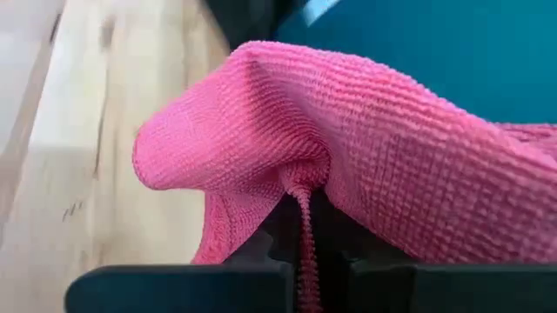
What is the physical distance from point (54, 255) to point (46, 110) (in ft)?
0.391

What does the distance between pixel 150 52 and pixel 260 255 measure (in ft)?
1.039

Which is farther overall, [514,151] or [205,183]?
[205,183]

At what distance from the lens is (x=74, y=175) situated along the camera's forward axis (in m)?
0.222

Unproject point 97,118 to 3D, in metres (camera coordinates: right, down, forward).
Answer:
(-0.160, -0.034, 0.251)

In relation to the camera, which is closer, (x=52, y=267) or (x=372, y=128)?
(x=372, y=128)

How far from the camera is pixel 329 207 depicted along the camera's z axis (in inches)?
3.49

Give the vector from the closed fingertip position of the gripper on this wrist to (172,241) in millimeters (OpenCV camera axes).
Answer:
(-98, 52, 127)

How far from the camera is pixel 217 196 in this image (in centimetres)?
11.0

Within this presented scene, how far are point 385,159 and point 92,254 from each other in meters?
0.221

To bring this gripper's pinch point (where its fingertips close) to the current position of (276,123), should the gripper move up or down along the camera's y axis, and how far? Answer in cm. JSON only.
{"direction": "up", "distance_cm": 2.9}

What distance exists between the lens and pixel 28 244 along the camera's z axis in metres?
0.190

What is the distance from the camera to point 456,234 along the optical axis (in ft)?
0.239

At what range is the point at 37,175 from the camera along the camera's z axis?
0.689 ft

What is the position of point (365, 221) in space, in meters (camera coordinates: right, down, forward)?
(0.028, 0.020, 0.088)

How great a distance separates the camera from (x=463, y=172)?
0.067m

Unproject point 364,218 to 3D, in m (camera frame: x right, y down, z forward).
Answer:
(0.027, 0.019, 0.088)

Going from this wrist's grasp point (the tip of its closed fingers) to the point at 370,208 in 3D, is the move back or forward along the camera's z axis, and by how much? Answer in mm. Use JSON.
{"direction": "back", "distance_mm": 25}

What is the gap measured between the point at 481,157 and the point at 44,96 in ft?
0.994

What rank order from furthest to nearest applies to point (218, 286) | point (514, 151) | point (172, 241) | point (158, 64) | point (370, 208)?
point (158, 64)
point (172, 241)
point (370, 208)
point (514, 151)
point (218, 286)

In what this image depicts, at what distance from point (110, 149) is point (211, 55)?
0.586ft

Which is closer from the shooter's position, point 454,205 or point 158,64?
point 454,205

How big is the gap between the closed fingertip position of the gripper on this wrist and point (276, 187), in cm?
1.4

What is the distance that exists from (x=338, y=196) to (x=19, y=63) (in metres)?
0.295

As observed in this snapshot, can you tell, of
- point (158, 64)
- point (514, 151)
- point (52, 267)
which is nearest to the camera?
point (514, 151)

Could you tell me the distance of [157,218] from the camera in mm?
239

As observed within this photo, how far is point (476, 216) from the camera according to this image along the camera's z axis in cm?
6.9
